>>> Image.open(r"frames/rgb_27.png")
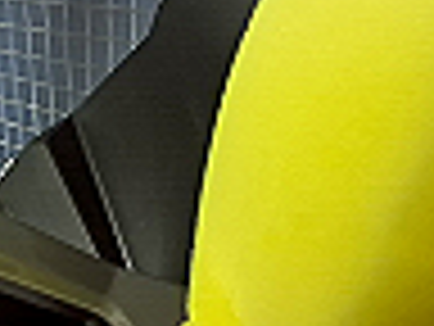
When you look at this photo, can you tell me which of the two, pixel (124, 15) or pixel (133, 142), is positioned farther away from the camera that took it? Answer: pixel (124, 15)
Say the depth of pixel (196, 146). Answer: 38 cm
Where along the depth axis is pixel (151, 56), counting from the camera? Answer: 41 cm
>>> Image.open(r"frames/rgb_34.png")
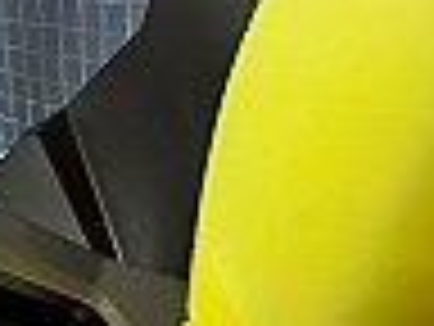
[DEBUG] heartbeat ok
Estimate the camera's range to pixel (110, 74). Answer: 44 cm
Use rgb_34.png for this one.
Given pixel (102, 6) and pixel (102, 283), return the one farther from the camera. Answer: pixel (102, 6)
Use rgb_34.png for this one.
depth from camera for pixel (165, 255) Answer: 40 cm
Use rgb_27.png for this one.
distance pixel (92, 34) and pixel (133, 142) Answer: 40 cm
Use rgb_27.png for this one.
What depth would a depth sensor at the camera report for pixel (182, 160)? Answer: 39 cm
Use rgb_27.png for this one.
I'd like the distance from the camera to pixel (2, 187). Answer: 52 cm
